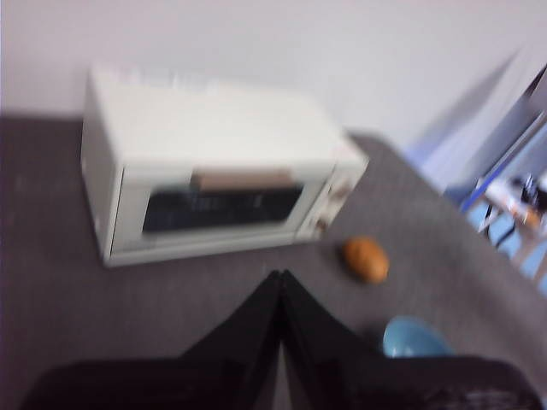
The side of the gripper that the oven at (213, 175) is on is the left.
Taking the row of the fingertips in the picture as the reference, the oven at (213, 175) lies above it.
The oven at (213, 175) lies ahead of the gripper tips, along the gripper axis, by 33.1 centimeters.
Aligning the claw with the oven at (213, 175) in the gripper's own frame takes 7.9 centimeters left and 5.4 centimeters down.
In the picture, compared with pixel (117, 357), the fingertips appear higher.
